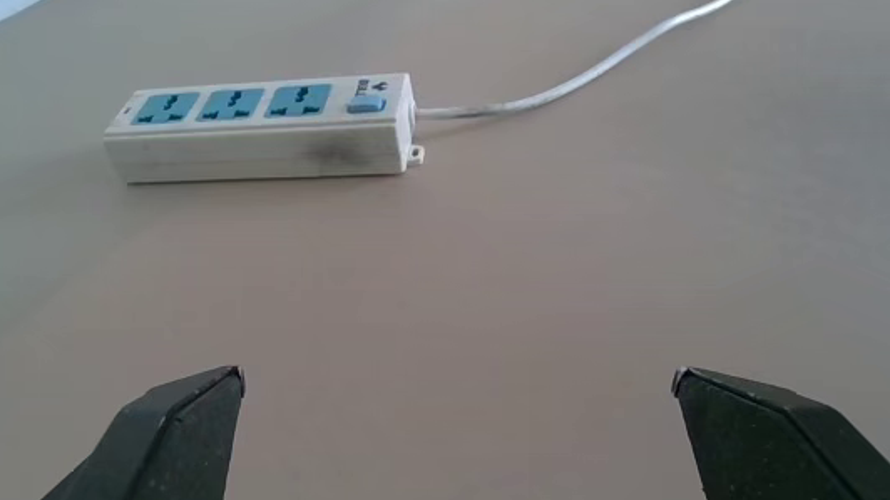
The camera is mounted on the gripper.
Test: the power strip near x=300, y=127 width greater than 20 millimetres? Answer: yes
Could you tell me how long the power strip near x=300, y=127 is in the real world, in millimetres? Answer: 182
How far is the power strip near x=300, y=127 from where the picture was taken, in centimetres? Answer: 36.3
